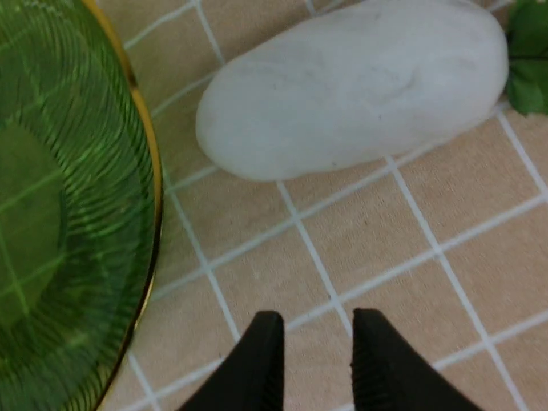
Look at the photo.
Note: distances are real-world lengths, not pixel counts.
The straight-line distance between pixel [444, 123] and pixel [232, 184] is 3.9 inches.
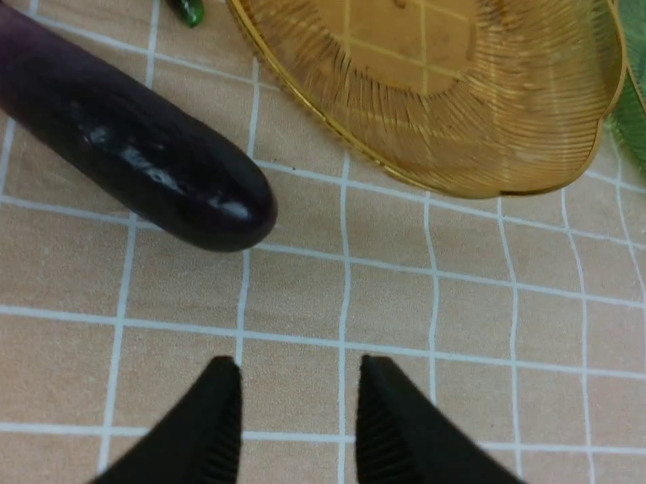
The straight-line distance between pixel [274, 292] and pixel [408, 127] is 4.7 inches.
